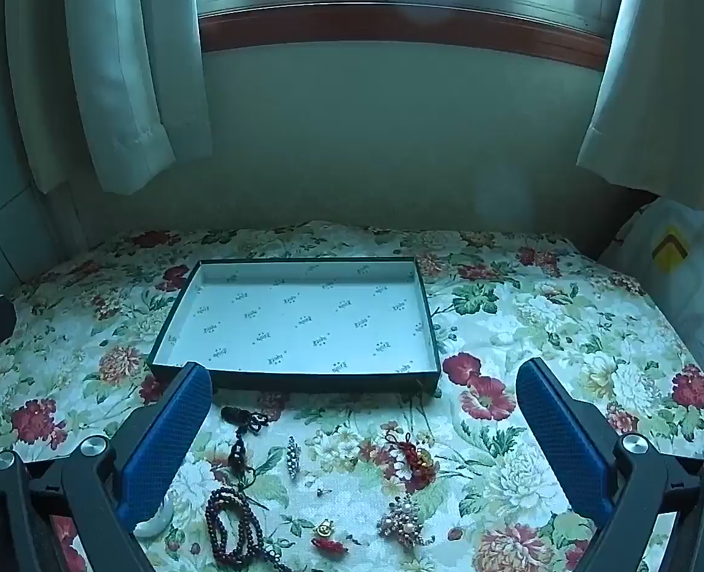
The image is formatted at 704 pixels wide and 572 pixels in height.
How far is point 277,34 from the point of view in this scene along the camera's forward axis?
544 millimetres

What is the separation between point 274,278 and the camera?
21.91 inches

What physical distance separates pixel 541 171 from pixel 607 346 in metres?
0.419

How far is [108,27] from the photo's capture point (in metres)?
0.362

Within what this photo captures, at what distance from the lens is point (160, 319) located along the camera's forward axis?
1.617ft

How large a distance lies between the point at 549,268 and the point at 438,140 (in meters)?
0.314

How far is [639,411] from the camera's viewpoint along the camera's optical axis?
336 millimetres

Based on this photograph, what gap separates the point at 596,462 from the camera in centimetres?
6.8

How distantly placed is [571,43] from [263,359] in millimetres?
757

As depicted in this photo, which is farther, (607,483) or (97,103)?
(97,103)

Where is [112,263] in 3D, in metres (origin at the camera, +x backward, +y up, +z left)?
(-0.631, 0.036, 0.469)

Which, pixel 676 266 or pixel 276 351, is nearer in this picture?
pixel 276 351

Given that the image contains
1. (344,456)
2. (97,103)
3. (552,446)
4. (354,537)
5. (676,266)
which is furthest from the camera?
(676,266)

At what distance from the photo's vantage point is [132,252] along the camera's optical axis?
2.192ft

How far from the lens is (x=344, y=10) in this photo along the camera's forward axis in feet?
1.693

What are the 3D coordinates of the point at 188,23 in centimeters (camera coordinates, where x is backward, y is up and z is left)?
(-45.9, 41.8, 27.2)

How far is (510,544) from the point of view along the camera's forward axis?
0.254m

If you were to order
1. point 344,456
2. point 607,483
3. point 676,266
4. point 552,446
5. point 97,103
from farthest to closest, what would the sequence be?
point 676,266 → point 97,103 → point 344,456 → point 552,446 → point 607,483

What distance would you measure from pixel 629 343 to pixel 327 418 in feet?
1.377

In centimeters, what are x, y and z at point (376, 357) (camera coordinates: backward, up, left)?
(-43.9, -8.5, -2.8)

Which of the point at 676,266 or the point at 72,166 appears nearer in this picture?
the point at 676,266

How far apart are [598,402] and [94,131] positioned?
0.785 meters

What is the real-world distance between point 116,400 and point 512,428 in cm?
45.3
